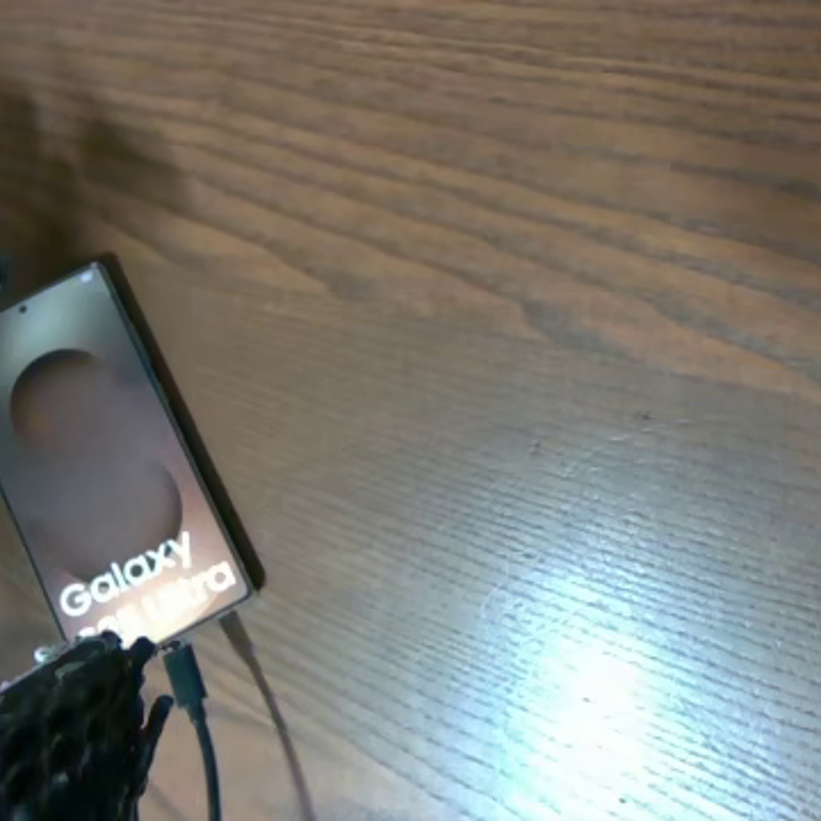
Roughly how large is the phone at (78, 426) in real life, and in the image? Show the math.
True span ≈ 16.2 cm
Opposite edges: (20, 303), (177, 635)
Apparent span = √((177 − 20)² + (635 − 303)²) = 367 px
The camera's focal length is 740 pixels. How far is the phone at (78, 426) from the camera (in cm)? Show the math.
Depth = focal length × true span / apparent span = 740 × 16.2 / 367 = 32.7 cm
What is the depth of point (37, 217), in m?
0.349
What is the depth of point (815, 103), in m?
0.215
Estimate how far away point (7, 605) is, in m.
0.373
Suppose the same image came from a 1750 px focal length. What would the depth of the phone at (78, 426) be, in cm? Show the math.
Depth = focal length × true span / apparent span = 1750 × 16.2 / 367 = 77.2 cm
